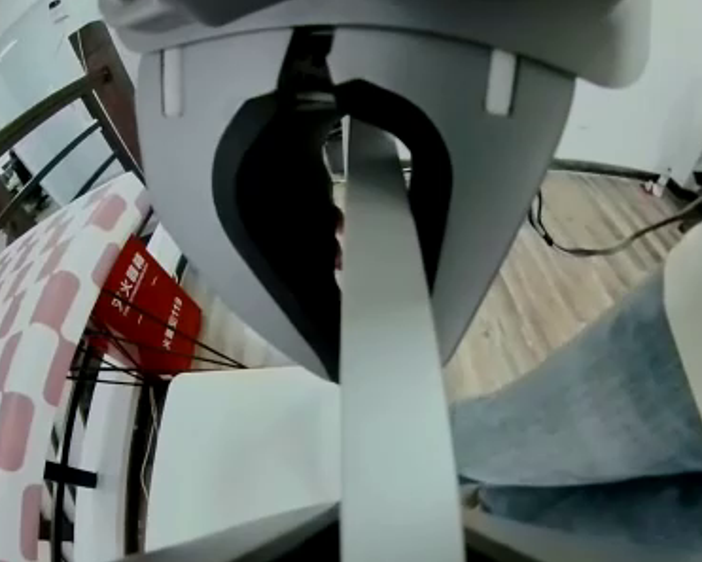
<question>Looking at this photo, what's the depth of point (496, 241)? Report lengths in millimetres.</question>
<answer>65 mm.</answer>
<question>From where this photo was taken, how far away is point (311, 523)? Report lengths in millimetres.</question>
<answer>71 mm.</answer>
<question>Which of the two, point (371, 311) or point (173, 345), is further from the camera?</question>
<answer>Point (173, 345).</answer>
